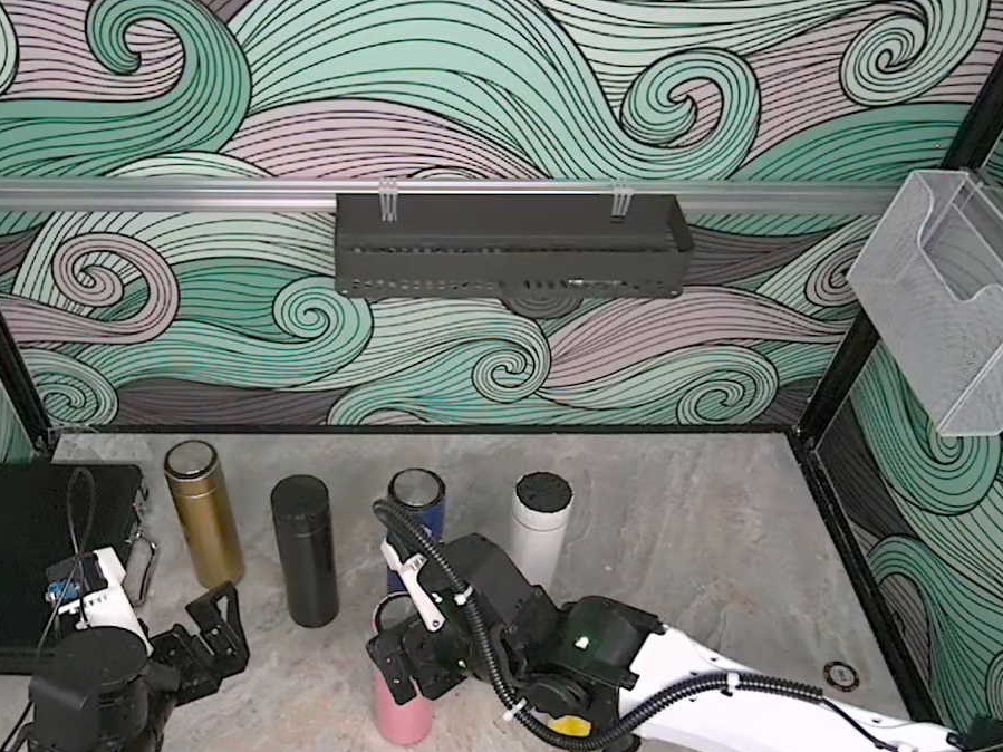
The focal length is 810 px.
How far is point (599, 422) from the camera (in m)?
1.277
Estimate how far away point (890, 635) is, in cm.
106.4
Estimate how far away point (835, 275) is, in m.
1.080
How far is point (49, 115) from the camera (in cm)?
92.1
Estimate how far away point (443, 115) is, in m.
0.915
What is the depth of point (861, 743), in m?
0.454
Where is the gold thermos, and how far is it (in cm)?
(195, 475), 89.4 cm
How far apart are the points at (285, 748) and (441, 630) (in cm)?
33.7
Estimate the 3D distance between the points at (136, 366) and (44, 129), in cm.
34.2
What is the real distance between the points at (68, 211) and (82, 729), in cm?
74.7
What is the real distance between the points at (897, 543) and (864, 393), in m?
0.219
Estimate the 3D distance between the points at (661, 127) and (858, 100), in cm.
21.2
